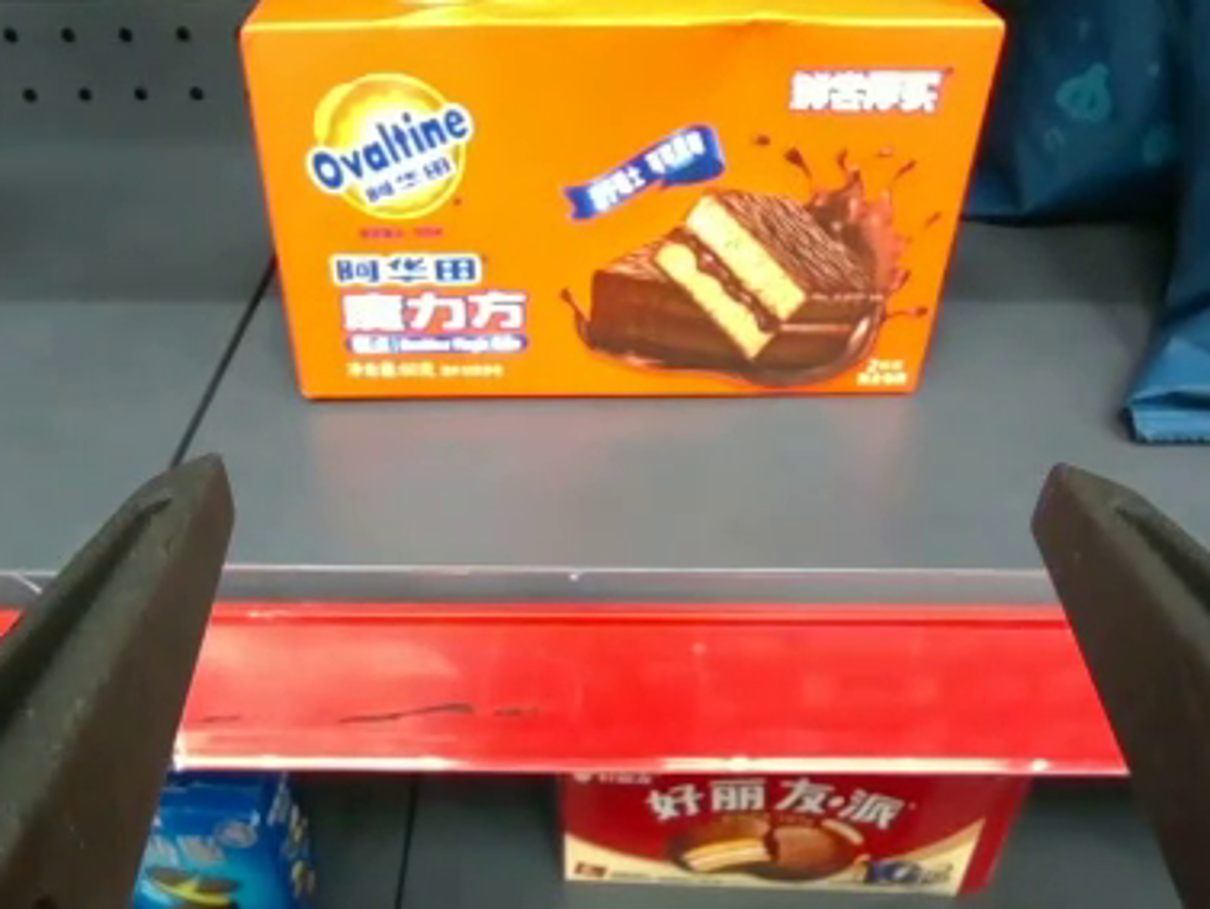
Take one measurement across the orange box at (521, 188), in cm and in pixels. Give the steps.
Physical size ≈ 18.0 cm
Opposite edges: (269, 191), (965, 183)
Apparent size = √((965 − 269)² + (191 − 183)²) = 696 px
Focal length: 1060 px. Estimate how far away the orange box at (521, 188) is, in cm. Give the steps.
Depth = focal length × physical size ÷ apparent size = 1060 × 18.0 ÷ 696 = 27.4 cm
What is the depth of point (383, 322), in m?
0.29
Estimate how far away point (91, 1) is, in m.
0.44
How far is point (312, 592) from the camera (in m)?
0.25
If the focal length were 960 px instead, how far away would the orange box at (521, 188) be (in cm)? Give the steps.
Depth = focal length × physical size ÷ apparent size = 960 × 18.0 ÷ 696 = 24.8 cm
